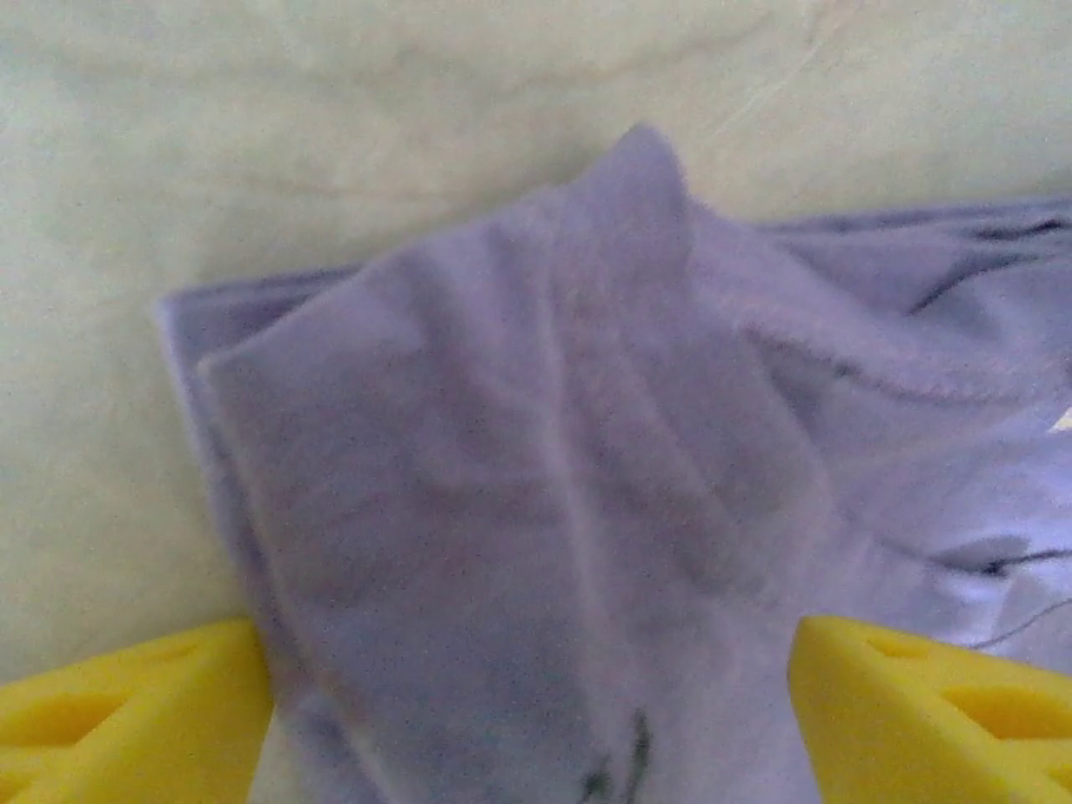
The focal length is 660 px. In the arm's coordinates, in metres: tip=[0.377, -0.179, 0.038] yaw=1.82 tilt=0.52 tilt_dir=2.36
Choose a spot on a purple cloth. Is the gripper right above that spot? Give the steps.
Purple cloth: pixel (545, 468)
Going straight down, the gripper lands at: (532, 653)
Offset right in the image ≈ 0.003 m
Offset up in the image ≈ 0.027 m
Image right, in the arm's axes = (cos(yaw), sin(yaw)) = (cos(1.82), sin(1.82)) = (-0.247, 0.969)
Image up, in the arm's axes = (-sin(yaw), cos(yaw)) = (-0.969, -0.247)
Move = offset right * image right + offset up * image up = 0.003 * (-0.247, 0.969) + 0.027 * (-0.969, -0.247) = (-0.027, -0.004) m
Goal = tip + move = (0.377, -0.179) + (-0.027, -0.004) = (0.350, -0.183) m
Distance to move = sqrt((-0.027)^2 + (-0.004)^2) = 0.027 m
Lined up (within 0.02 m)? 0.027 >= 0.02, so no
